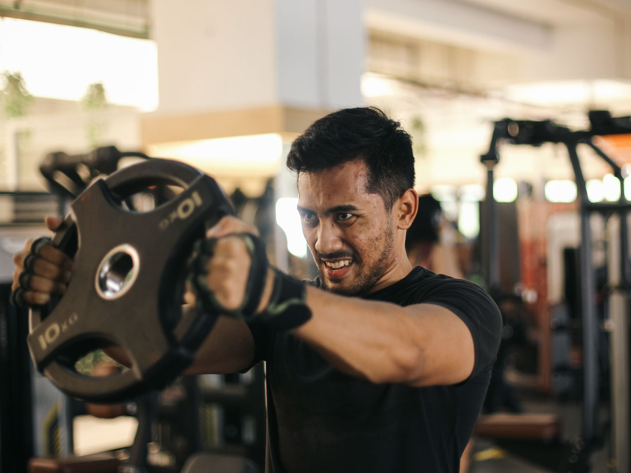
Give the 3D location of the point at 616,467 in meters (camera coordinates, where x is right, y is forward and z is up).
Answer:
(1.54, 3.75, -1.19)

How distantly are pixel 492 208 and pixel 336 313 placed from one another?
10.4 feet

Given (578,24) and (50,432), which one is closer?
(50,432)

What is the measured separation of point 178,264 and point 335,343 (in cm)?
19

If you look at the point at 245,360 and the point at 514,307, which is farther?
the point at 514,307

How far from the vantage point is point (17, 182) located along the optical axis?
714cm

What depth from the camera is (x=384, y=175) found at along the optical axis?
1124 millimetres

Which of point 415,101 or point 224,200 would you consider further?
point 415,101

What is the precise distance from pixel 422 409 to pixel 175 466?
340cm

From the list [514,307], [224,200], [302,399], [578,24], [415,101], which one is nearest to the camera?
[224,200]

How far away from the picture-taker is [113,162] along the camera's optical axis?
3.14 m

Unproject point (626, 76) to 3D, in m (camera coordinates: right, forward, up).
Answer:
(3.54, 8.35, 1.82)

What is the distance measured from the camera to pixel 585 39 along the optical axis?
8.65 metres

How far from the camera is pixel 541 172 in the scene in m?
11.4

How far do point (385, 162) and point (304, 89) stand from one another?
107 inches

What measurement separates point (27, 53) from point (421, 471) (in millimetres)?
7192

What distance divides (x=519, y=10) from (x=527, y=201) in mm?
2134

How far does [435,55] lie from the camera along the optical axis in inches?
369

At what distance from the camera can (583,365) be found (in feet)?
11.6

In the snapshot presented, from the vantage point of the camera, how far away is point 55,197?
4.23 m

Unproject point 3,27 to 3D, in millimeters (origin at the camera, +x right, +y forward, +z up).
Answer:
(-2533, 6246, 1701)

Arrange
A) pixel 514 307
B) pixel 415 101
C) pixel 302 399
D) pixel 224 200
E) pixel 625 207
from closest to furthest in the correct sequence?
pixel 224 200
pixel 302 399
pixel 625 207
pixel 514 307
pixel 415 101

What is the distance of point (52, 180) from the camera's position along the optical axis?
319cm
